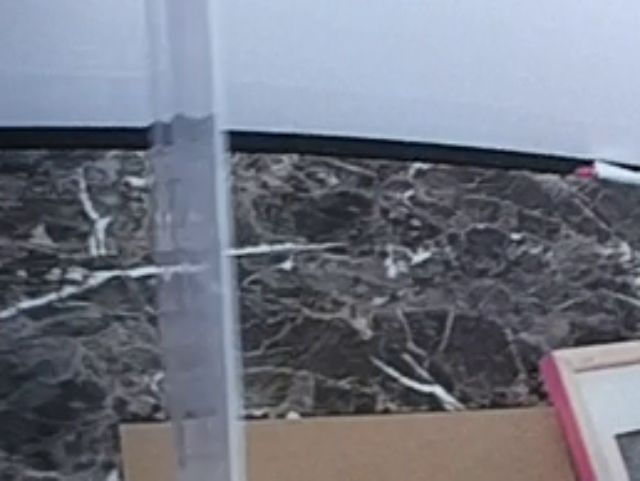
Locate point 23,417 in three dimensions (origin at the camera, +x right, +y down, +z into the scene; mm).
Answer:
(-165, 97, 446)

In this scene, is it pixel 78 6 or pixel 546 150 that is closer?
pixel 78 6

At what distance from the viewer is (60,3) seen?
49.7cm

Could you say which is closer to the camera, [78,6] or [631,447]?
[78,6]

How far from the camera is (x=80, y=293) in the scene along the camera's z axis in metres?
0.504

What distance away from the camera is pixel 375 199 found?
63.2 centimetres

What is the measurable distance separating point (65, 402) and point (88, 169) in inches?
6.72

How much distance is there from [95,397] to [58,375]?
0.025 m

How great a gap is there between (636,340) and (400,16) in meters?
0.312

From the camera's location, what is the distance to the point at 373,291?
1.907 ft

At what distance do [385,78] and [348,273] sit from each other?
0.154 metres

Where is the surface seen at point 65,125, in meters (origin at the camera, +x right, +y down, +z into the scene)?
(-0.177, -0.084, 0.580)

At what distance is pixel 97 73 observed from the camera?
55.3 cm

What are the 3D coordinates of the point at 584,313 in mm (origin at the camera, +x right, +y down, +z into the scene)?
(207, 52, 645)

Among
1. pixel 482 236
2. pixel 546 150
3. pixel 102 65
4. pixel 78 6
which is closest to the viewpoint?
pixel 78 6

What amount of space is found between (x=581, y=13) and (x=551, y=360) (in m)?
0.257

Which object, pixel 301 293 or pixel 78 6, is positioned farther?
pixel 301 293

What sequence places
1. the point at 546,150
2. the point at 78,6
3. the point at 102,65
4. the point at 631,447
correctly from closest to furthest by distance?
the point at 78,6
the point at 102,65
the point at 631,447
the point at 546,150

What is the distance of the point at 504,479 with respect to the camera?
0.531m

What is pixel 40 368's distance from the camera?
467mm

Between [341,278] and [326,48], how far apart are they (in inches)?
6.32

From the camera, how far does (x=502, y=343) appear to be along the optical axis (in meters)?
0.598

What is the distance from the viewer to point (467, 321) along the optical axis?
597mm
